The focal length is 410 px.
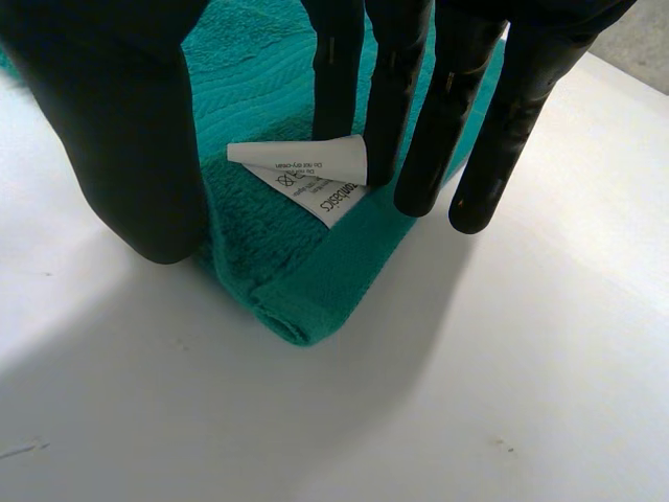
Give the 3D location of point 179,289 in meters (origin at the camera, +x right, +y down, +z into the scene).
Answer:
(-0.047, 0.013, 0.127)

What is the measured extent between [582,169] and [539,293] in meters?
0.144

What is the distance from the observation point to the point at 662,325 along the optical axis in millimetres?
204

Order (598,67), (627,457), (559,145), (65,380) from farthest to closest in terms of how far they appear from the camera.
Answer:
(598,67) > (559,145) > (627,457) > (65,380)

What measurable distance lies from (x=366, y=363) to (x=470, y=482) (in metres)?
0.048

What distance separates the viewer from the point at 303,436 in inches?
4.62

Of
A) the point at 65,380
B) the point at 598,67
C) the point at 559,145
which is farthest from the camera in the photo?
the point at 598,67

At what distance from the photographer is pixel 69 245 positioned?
0.404 feet

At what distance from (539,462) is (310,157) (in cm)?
13.6

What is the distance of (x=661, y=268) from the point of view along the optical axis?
232mm

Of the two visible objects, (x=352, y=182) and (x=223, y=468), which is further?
(x=352, y=182)

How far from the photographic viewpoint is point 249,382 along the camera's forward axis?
12.0 centimetres

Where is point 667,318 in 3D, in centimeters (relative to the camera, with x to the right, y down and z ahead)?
(17.2, 3.6, 20.9)

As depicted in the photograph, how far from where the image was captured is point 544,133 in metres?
0.303

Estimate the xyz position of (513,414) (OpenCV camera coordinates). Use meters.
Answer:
(0.066, 0.060, 0.147)

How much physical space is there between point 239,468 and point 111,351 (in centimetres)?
4.7

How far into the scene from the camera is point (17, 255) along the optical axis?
0.384ft

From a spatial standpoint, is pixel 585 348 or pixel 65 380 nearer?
pixel 65 380

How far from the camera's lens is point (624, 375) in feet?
0.581

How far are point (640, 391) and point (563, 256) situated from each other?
6.7 cm

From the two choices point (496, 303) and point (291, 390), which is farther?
point (496, 303)

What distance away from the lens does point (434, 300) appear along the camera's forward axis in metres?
0.162
